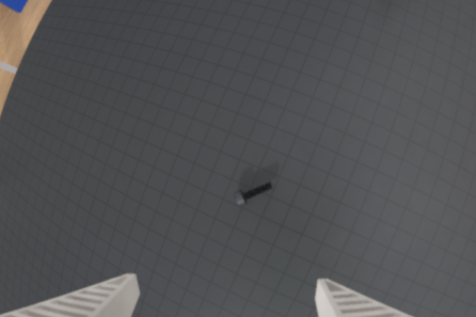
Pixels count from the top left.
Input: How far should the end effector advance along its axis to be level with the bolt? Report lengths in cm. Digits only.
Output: 8.3
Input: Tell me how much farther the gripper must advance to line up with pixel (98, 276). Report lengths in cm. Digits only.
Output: 8.9
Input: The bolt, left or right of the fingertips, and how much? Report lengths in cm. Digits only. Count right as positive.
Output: 0.8
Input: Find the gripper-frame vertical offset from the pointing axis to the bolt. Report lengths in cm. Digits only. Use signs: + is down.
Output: -0.9
